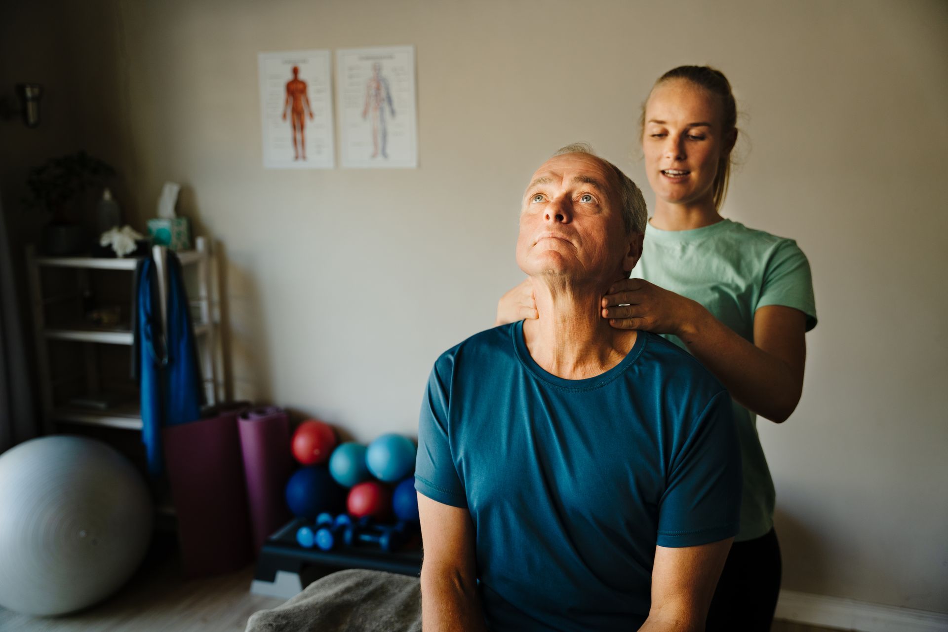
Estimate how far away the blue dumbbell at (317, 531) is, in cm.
283.4
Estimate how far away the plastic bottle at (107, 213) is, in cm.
323.2
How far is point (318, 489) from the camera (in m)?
3.006
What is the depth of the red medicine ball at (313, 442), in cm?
311.7
